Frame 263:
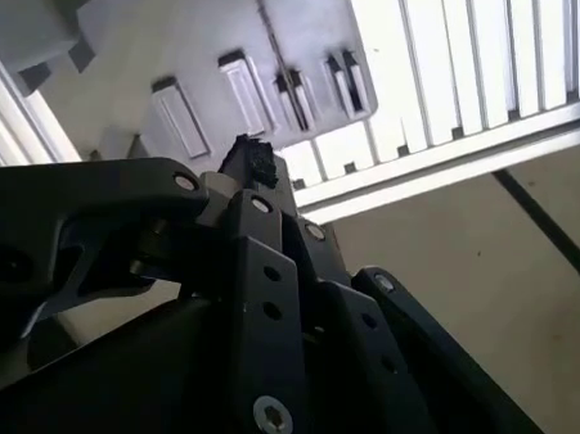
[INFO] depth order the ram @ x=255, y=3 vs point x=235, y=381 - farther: the ram @ x=255, y=3
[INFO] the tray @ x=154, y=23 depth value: 11.8 inches
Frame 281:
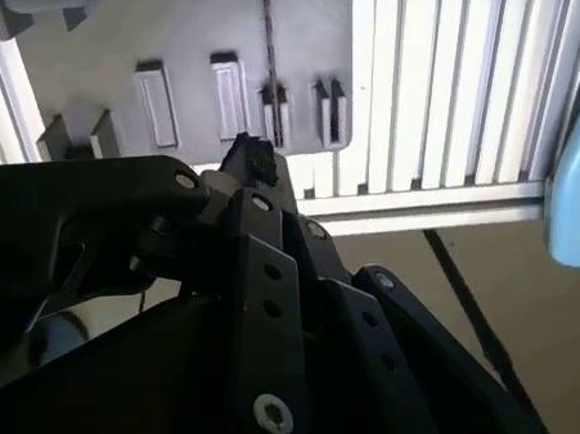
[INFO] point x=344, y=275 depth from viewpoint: 4.5 inches
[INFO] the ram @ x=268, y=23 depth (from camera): 11.8 inches
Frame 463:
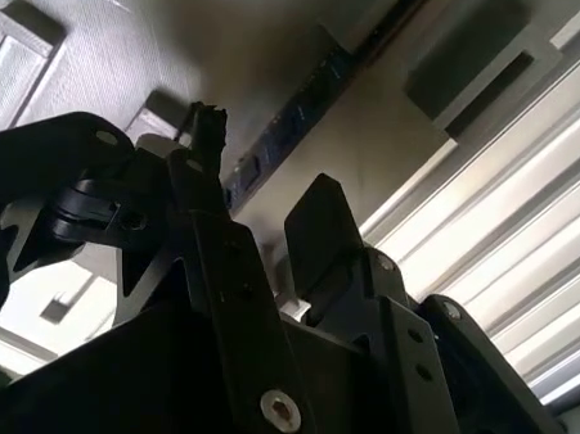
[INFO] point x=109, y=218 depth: 3.9 inches
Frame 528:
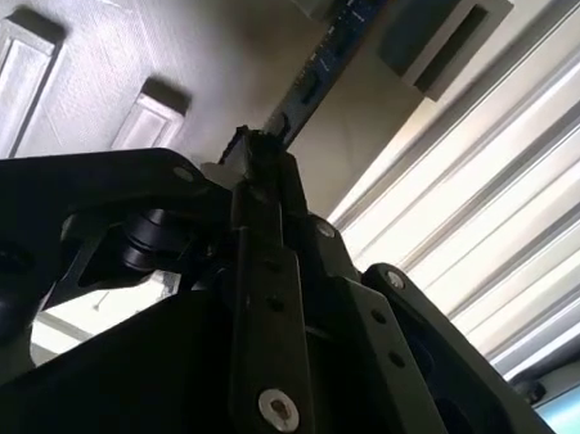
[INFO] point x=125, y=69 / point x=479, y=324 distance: 8.1 inches
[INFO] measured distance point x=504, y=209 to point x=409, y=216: 1.6 inches
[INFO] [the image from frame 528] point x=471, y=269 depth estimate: 9.6 inches
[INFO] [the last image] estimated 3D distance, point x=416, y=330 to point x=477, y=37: 3.8 inches
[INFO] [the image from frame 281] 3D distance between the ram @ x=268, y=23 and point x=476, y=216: 8.7 inches
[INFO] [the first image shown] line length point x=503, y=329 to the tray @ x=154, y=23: 65.5 inches
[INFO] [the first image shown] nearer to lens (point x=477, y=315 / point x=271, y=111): point x=271, y=111
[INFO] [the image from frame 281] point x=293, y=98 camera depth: 13.0 inches
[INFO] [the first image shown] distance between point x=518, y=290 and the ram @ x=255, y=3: 60.2 inches
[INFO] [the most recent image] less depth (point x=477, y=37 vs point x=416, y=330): point x=416, y=330
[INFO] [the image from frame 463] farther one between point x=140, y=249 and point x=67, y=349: point x=67, y=349
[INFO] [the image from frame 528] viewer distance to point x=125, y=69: 6.6 inches
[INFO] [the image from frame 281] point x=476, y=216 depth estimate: 16.0 inches
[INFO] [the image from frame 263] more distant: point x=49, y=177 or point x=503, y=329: point x=503, y=329
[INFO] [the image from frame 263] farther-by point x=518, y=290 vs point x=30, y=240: 60.6 inches
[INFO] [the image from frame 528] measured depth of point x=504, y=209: 9.0 inches
